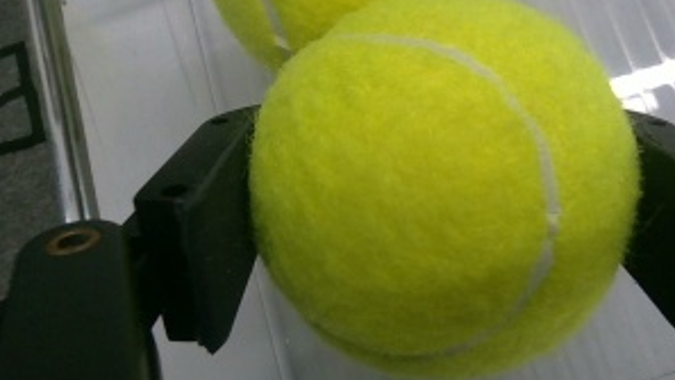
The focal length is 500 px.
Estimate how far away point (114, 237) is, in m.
0.074
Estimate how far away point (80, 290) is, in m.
0.063
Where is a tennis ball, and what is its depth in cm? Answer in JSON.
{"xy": [444, 160], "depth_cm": 7.2}
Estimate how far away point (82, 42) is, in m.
0.169
